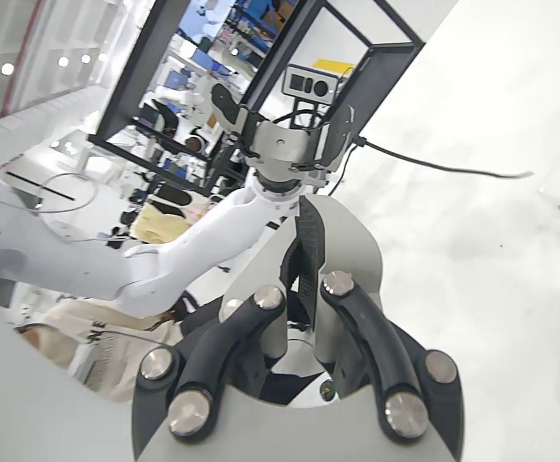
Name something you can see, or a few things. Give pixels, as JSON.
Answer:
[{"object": "thin black zip tie", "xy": [404, 157]}]

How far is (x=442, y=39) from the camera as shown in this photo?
0.447 metres

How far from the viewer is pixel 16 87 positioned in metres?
3.422

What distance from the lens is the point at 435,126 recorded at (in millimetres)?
391

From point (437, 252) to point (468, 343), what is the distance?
0.097 meters

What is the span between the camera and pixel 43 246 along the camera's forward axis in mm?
416

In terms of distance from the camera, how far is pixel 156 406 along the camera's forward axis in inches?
2.69

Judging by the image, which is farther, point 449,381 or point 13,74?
point 13,74

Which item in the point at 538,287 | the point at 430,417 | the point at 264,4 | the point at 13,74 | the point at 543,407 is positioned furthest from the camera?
the point at 13,74

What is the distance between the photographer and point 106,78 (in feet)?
15.192

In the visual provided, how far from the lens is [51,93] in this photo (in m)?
4.114

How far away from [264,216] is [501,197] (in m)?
0.313

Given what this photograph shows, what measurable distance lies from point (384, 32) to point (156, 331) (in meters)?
2.308

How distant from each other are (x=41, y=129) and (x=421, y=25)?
457.9cm

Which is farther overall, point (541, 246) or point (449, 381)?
point (541, 246)

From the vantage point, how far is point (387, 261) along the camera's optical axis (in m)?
0.382

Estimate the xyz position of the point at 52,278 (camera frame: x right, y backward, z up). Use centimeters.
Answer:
(-31.7, -43.8, -6.9)

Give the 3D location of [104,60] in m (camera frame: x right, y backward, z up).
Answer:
(-2.774, -4.511, 2.605)
